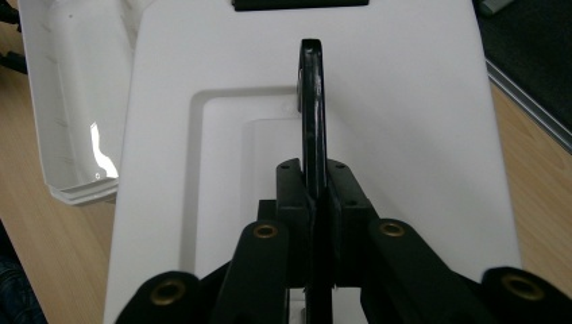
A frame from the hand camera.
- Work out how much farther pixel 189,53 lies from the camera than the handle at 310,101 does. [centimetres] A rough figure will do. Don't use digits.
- Six centimetres.
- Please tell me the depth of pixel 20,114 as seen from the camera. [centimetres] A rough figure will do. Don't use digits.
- Thirty-nine centimetres.
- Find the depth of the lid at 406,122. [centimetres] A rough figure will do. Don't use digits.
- Thirteen centimetres.
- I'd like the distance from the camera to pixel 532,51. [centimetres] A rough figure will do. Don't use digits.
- One hundred five centimetres.
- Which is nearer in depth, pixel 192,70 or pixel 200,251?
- Pixel 200,251.
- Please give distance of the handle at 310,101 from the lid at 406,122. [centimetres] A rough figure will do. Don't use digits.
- Six centimetres.
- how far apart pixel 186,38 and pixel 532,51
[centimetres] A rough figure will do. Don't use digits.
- One hundred thirty-four centimetres.
